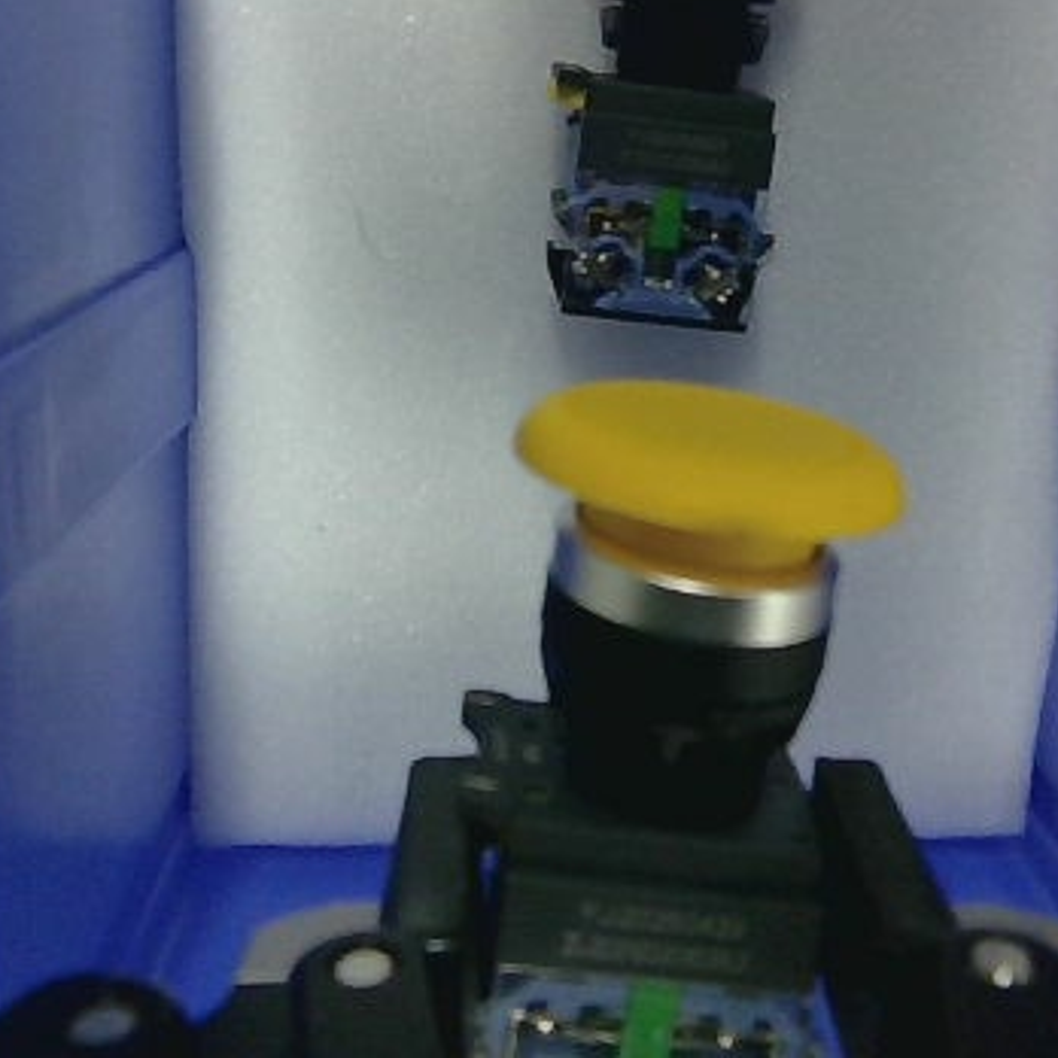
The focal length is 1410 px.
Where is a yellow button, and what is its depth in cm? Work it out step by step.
Location: (685, 457)
Opposite edges: (518, 434), (900, 488)
Apparent span = sqrt((900 - 518)**2 + (488 - 434)**2) = 386 px
True span ~ 4.1 cm
Depth = focal length * true span / apparent span = 1410 * 4.1 / 386 = 15.0 cm
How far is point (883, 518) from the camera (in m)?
0.146
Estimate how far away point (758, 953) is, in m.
0.138
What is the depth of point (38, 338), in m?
0.181
